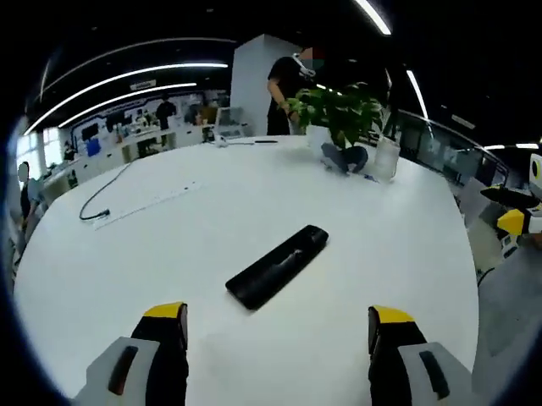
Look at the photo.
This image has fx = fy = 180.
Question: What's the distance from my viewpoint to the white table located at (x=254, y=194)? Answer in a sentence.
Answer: It's roughly 35.5 cm from the lens.

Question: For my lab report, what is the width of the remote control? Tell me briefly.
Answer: Looks like 4.0 cm.

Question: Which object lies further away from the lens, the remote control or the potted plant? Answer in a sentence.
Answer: The more distant is the potted plant.

